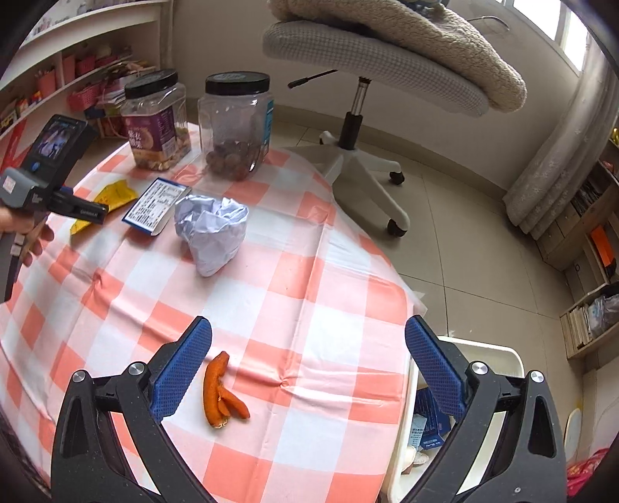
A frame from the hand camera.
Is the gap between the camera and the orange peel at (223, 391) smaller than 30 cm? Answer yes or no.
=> yes
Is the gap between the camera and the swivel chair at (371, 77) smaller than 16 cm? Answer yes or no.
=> no
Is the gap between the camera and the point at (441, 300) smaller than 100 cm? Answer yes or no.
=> yes
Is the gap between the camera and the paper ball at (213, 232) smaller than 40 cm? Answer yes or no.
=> yes
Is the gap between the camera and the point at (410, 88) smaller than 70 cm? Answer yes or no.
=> yes
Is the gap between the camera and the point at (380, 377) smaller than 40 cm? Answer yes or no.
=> yes
